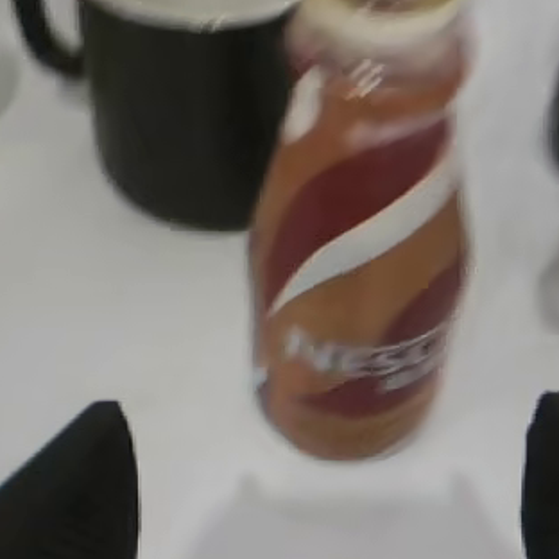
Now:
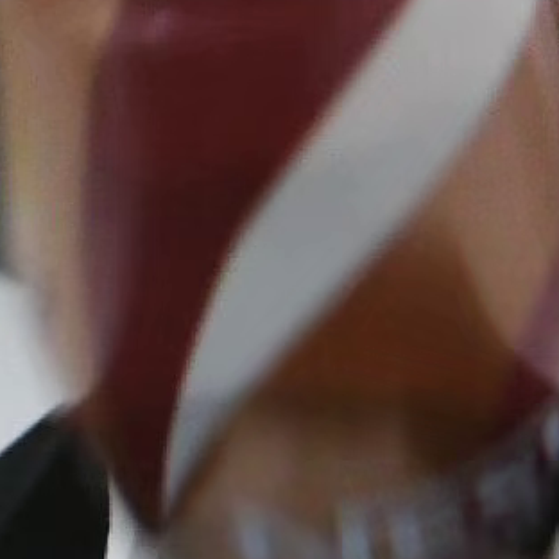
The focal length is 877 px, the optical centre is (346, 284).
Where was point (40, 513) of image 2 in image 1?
on the gripper
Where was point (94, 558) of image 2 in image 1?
on the gripper
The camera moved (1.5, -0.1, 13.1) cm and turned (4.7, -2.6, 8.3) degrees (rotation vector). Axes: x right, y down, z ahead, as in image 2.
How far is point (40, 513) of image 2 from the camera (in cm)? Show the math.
Match in image 1: it moves with the camera, so can't triangulate
Depth by eye ~ 9.7 cm
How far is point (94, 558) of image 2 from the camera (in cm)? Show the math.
Match in image 1: it moves with the camera, so can't triangulate
Depth by eye ~ 11.5 cm
